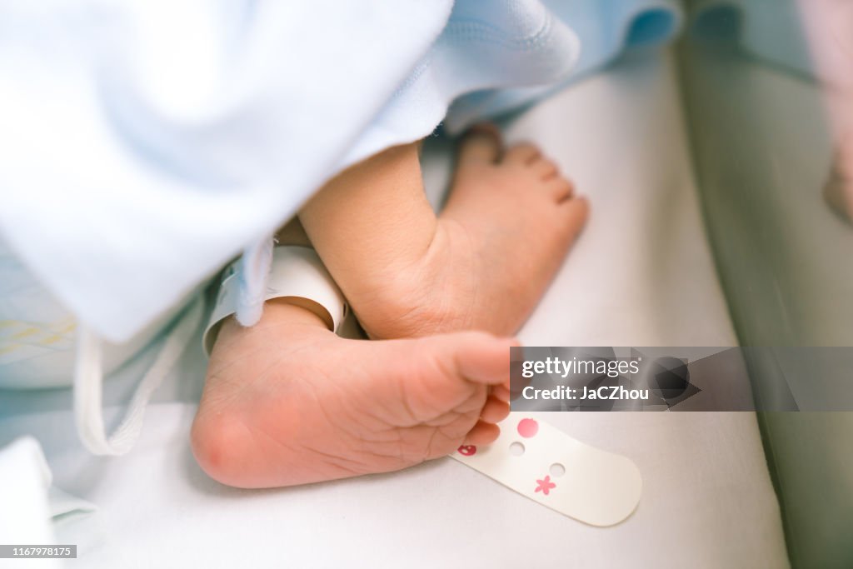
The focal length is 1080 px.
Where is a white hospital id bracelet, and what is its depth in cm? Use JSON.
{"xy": [281, 285], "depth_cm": 25.4}
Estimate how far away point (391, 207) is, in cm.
24.8
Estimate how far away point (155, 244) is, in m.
0.210
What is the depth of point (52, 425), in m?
0.260
